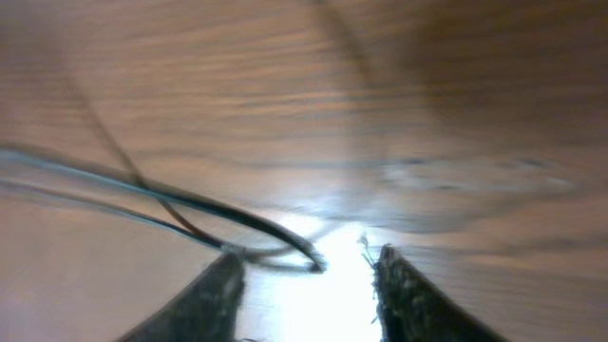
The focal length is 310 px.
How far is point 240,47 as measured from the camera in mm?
173

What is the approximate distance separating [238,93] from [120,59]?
3.61 inches

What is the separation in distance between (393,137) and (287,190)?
0.067 meters

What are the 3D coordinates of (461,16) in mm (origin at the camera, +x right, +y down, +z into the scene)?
(71, -68, 135)

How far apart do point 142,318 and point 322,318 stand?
15.7cm

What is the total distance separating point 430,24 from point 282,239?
0.139 meters

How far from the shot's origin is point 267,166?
18.2 centimetres

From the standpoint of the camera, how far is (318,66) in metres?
0.160

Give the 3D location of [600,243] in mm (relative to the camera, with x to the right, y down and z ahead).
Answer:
(132, 33, 135)

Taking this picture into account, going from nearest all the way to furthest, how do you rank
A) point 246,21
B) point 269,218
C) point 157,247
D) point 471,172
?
1. point 471,172
2. point 246,21
3. point 269,218
4. point 157,247

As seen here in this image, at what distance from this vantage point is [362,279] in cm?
17.7

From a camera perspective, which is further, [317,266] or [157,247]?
[157,247]

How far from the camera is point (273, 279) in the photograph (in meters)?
0.198

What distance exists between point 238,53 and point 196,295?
14.0 cm

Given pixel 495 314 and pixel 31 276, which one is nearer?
pixel 495 314

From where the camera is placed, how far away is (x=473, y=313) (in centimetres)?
16.0

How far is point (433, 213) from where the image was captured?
0.512ft

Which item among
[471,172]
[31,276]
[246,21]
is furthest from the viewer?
[31,276]

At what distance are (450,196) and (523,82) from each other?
59 millimetres

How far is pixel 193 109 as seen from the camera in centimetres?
19.1

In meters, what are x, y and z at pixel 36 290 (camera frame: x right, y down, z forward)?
(-0.252, 0.115, 0.291)

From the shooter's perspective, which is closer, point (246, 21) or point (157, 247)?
point (246, 21)

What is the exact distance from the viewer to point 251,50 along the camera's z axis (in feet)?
0.561
